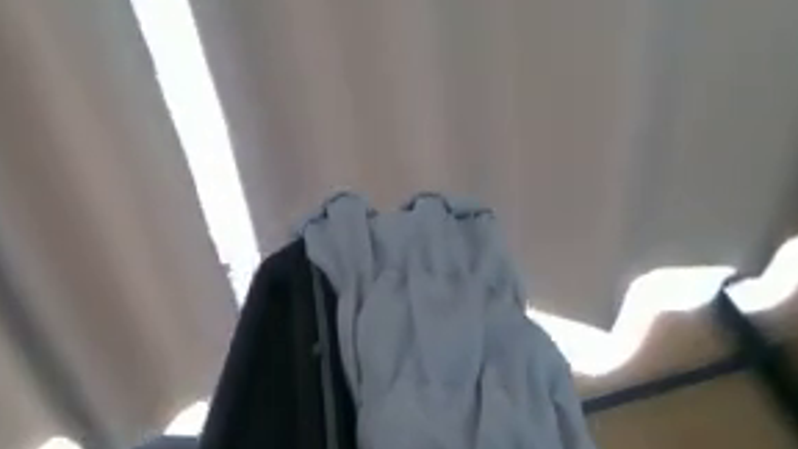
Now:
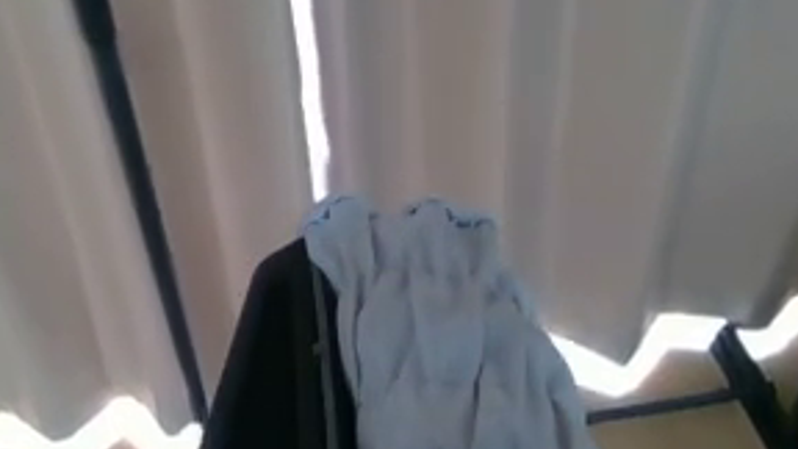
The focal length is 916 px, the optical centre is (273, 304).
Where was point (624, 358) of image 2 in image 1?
[608, 323]
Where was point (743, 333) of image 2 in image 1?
[741, 287]
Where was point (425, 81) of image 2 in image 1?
[329, 44]
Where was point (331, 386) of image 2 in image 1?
on the gripper
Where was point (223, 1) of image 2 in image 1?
out of view
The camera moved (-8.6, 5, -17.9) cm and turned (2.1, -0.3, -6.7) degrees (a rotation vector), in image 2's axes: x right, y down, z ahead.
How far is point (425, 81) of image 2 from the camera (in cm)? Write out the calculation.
Same point in image 1: (329, 44)
Lens distortion: small
With the camera's turn undone = (329, 44) rotated by (-2.1, 0.3, 6.7) degrees = (361, 88)
Parallax in x = 361 − 425 = -64 px
Pixels from centre = 361 − 273 = 88 px
Depth = (focal length × move right − pixels from centre × move ahead) / parallax = (916 × (-8.6) − 88 × (-17.9)) / (-64) = (-7877.6 − (-1575.2)) / (-64) = -6302.4 / (-64) = 98.5 cm
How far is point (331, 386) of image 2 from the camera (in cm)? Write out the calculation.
Same point in image 1: it moves with the camera, so can't triangulate
Depth ≈ 9.1 cm
